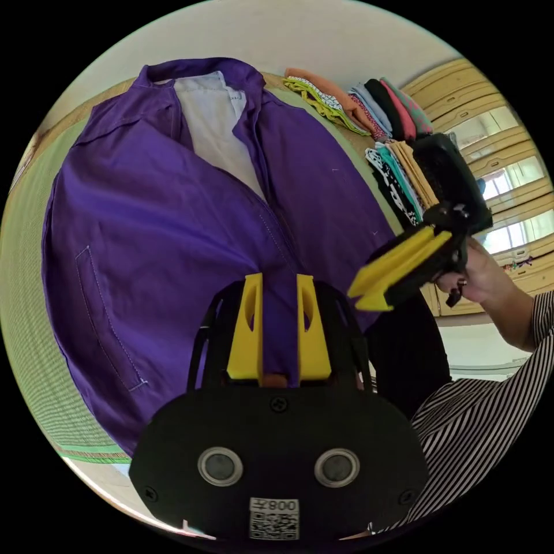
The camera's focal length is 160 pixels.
**Need depth of the surface at (290, 370) from the camera.**
Around 161 millimetres

**Checking: how far is the surface at (161, 252) from my camera right now?**
Around 128 millimetres

**Checking: how far is the surface at (310, 265) from my camera right now?**
Around 204 millimetres

**How far into the scene is the surface at (142, 254), counting from the camera?**
Around 120 millimetres

**Work out how far the surface at (199, 316) is from the camera's viewpoint.**
Around 132 millimetres

